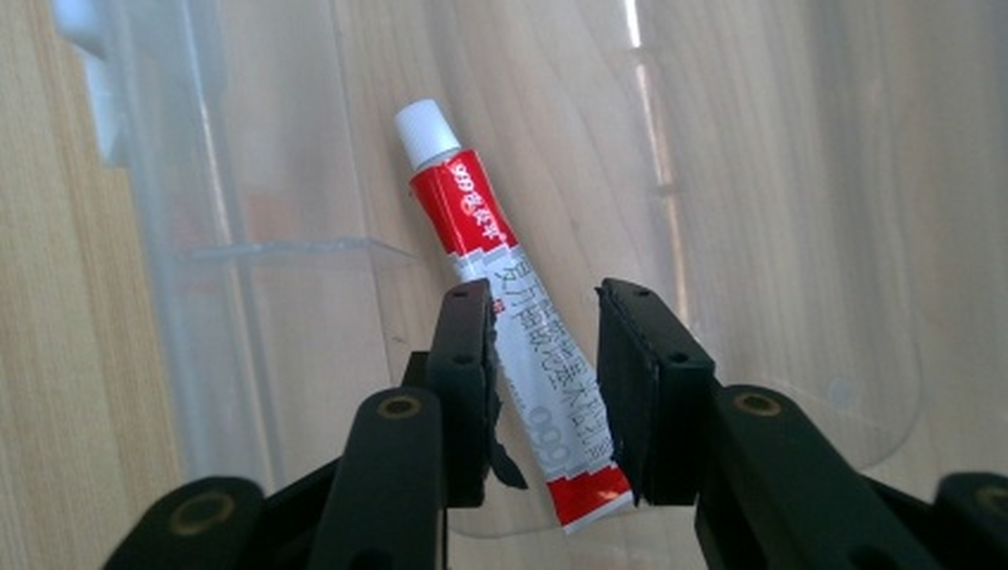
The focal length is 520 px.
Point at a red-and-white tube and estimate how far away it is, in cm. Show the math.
Pixel: (547, 366)
Edges: (424, 101), (606, 512)
Apparent span = sqrt((606 - 424)**2 + (512 - 101)**2) = 449 px
Physical span ~ 13.1 cm
Distance from the camera = focal length * physical span / apparent span = 520 * 13.1 / 449 = 15.2 cm
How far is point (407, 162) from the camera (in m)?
0.16
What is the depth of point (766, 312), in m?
0.17
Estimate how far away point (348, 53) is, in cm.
15.9
